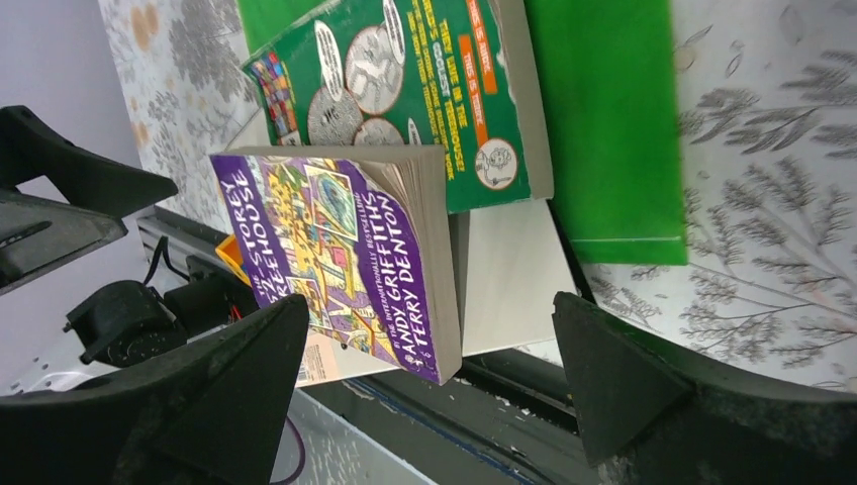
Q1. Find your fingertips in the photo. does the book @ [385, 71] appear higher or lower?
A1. higher

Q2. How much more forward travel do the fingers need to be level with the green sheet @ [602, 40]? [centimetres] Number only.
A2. 11.3

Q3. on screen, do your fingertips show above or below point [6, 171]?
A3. below

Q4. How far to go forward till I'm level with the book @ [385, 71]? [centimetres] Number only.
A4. 14.0

